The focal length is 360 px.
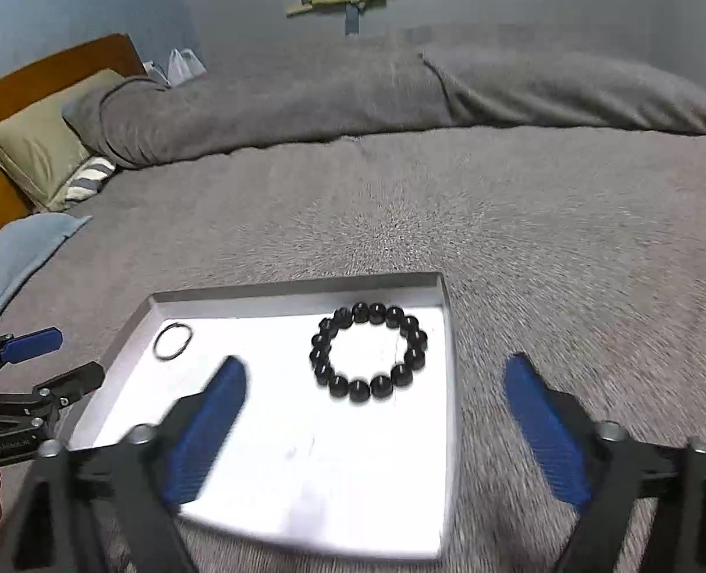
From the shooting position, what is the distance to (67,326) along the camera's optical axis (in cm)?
37.4

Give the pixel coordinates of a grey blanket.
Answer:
(579, 245)

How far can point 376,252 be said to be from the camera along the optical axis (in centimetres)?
34.7

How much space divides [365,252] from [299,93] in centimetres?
47.8

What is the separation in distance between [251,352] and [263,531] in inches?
5.80

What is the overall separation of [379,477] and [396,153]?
462mm

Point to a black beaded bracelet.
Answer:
[368, 352]

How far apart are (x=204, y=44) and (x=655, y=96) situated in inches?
96.10

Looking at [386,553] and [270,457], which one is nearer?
[386,553]

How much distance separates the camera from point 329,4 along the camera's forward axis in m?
1.612

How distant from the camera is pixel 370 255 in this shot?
13.66 inches

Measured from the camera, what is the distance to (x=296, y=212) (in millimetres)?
447

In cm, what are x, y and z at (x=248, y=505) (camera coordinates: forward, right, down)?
(18.4, -6.6, 13.5)

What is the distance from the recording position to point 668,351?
176mm

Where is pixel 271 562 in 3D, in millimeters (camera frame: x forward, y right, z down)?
(153, -47, 155)

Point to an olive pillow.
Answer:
(42, 143)

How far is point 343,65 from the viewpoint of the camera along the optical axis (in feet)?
2.423

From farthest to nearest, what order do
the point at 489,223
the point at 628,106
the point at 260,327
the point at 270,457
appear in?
the point at 628,106
the point at 489,223
the point at 260,327
the point at 270,457

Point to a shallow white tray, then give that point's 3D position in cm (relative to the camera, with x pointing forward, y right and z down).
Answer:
(295, 289), at (28.9, -4.7, 0.3)

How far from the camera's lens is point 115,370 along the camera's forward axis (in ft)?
0.905

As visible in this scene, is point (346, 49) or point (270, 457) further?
point (346, 49)
